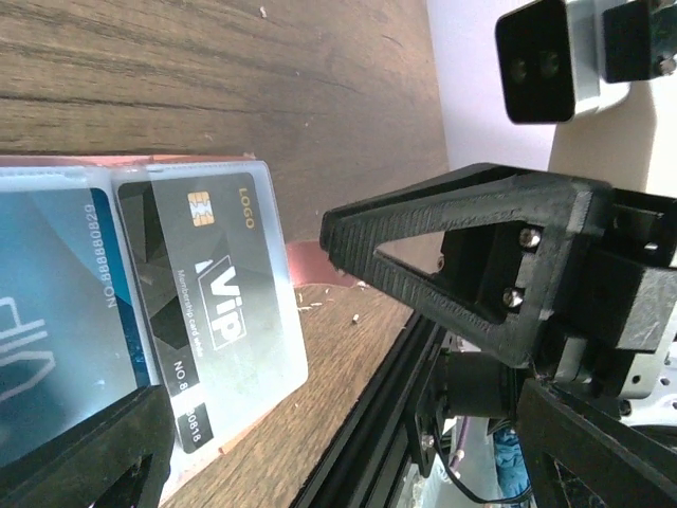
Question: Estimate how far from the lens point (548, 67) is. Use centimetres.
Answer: 14.5

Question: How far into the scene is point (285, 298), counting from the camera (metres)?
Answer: 0.163

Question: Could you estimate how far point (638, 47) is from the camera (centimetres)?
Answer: 12.5

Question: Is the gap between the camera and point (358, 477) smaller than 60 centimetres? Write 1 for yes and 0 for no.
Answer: 1

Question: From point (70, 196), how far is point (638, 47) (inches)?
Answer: 6.5

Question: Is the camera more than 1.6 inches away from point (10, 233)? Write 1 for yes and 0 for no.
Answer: 1

